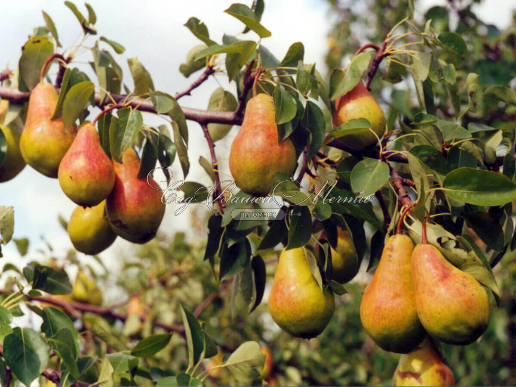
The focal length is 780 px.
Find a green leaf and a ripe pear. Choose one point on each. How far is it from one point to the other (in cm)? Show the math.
Green leaf: at (34, 59), depth ≈ 84.6 cm
Ripe pear: at (393, 300), depth ≈ 65.3 cm
Offset in the image plane ≈ 42.5 cm
Depth offset = 84.6 - 65.3 = 19.3 cm
Total distance = √(offset in the image plane² + depth offset²) = √(42.5² + 19.3²) = 46.7 cm
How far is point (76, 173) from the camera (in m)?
0.721
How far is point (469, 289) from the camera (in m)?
0.626
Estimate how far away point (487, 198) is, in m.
0.656
